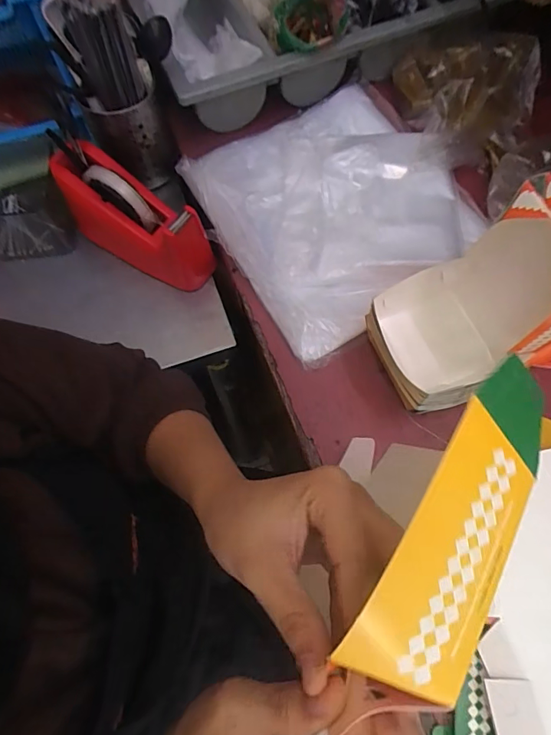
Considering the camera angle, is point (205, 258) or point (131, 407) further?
point (205, 258)

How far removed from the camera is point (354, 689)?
0.159 m

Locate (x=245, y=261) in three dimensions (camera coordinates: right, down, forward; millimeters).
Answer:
(-36, -124, 532)

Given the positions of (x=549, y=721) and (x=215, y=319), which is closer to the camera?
(x=549, y=721)

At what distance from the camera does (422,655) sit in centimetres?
15.4

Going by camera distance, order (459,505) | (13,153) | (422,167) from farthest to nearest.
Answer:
(13,153)
(422,167)
(459,505)

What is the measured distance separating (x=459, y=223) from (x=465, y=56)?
24.1 cm

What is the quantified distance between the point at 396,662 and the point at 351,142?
23.25 inches

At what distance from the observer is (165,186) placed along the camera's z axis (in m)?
0.660

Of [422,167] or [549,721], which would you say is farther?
[422,167]

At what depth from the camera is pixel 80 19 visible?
1.464 ft

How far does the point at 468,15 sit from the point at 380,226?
35.3 centimetres

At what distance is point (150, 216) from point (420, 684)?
0.512m

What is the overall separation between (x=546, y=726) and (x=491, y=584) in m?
0.324

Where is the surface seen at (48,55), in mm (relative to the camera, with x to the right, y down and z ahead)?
(-263, -361, 522)

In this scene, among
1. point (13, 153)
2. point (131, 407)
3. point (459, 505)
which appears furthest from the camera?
point (13, 153)

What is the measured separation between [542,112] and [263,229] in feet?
1.735

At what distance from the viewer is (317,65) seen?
58.3 cm

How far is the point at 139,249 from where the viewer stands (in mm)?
573

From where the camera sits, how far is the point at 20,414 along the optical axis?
0.874ft

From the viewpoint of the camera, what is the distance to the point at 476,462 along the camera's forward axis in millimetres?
168

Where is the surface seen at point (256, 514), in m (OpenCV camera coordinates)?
(-0.009, 0.068, 0.209)

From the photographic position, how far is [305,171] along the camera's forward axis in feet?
1.925
